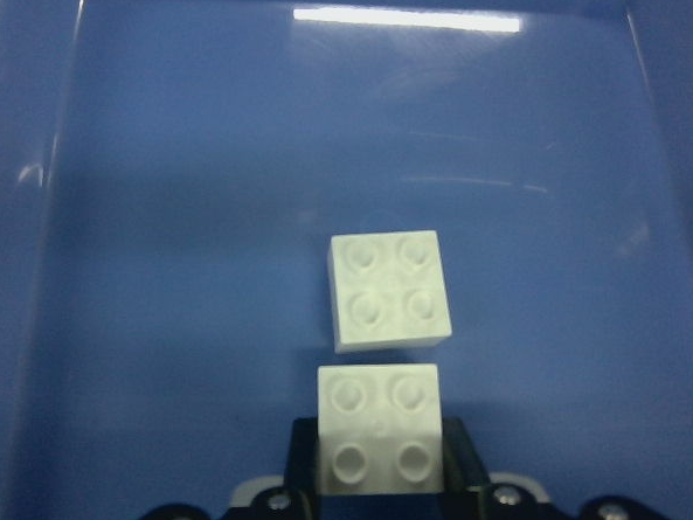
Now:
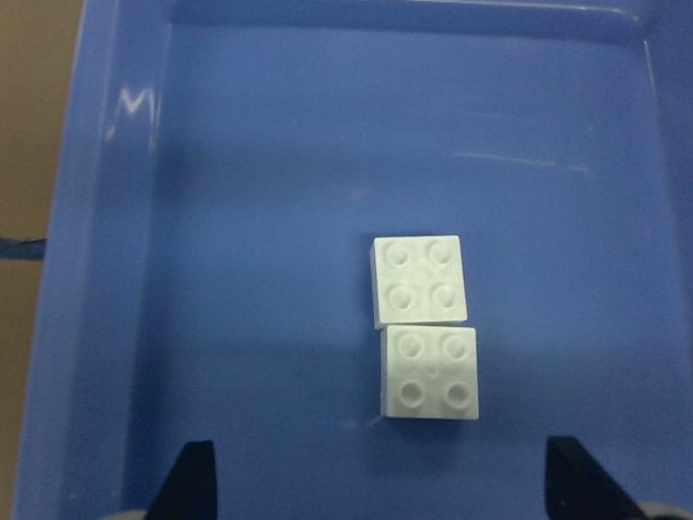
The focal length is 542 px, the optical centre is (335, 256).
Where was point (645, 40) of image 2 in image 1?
[629, 15]
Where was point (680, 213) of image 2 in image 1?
[691, 221]
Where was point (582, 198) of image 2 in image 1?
[562, 202]
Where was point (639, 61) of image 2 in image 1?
[624, 38]
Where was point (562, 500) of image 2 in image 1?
on the gripper
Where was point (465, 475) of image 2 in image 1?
out of view
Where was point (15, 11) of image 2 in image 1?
out of view
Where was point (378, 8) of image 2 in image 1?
out of view
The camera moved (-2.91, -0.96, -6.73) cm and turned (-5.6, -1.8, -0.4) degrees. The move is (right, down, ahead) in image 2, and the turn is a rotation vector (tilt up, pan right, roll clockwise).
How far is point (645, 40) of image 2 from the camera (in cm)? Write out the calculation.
In image 1: (629, 15)
Lens distortion: small
With the camera's turn undone = (629, 15) rotated by (5.6, 1.8, 0.4) degrees = (669, -55)
Parallax in y = -55 - 40 = -95 px
Pixels from centre = -55 - 256 = -311 px
Depth = (focal length × move down - pixels from centre × move ahead) / parallax = (542 × (-0.96) - (-311) × (-6.73)) / (-95) = (-520.32 - 2093.03) / (-95) = -2613.35 / (-95) = 27.5 cm
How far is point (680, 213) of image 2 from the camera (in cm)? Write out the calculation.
In image 1: (691, 221)
Lens distortion: small
With the camera's turn undone = (691, 221) rotated by (5.6, 1.8, 0.4) degrees = (721, 169)
Parallax in y = 169 - 213 = -44 px
Pixels from centre = 169 - 256 = -87 px
Depth = (focal length × move down - pixels from centre × move ahead) / parallax = (542 × (-0.96) - (-87) × (-6.73)) / (-44) = (-520.32 - 585.51) / (-44) = -1105.83 / (-44) = 25.1 cm
